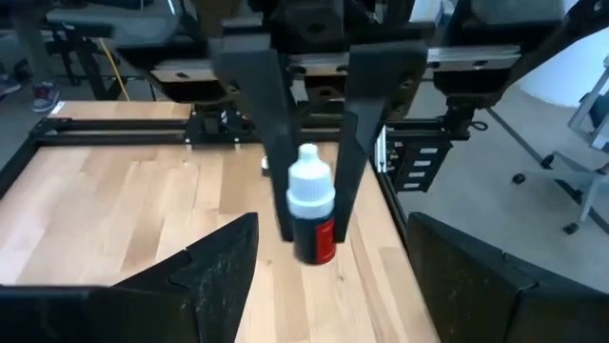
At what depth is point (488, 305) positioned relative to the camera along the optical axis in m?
0.071

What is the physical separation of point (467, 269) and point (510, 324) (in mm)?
15

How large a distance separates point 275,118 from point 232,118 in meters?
0.627

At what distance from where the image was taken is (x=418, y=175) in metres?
0.858

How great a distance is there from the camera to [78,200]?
0.574m

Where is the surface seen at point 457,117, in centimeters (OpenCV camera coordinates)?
(37.6, -14.3, 76.9)

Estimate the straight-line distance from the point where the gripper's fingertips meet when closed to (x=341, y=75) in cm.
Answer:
8.4

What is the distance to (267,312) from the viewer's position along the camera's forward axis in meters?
0.456

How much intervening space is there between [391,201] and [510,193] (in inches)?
62.43

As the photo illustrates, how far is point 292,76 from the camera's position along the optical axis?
153 millimetres

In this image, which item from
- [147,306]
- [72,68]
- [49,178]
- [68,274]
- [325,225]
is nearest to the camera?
[147,306]

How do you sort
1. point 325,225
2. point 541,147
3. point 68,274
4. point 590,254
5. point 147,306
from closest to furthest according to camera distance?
point 147,306 → point 325,225 → point 68,274 → point 590,254 → point 541,147

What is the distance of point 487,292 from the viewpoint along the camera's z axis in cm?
7.1

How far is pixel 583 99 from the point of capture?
5.391ft

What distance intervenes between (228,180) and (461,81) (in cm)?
54.7

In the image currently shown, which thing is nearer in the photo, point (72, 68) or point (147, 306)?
point (147, 306)

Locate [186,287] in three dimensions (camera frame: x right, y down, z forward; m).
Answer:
(-0.023, 0.021, 0.058)

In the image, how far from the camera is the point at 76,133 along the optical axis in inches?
27.29

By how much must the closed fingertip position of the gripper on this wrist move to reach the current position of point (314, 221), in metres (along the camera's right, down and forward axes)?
(-0.007, -0.002, 0.007)

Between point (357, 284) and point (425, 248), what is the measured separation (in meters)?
0.431

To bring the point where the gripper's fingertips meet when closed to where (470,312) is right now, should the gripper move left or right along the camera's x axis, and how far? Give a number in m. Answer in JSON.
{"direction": "right", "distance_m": 0.031}

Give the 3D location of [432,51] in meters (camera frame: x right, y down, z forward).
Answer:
(0.056, -0.055, 0.138)

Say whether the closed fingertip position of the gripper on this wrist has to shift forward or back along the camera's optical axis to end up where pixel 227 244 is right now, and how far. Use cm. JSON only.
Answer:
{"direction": "back", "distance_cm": 3.1}

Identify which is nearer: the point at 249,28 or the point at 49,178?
the point at 249,28

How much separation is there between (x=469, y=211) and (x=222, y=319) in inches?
73.90

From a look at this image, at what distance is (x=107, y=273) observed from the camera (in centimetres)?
47.8
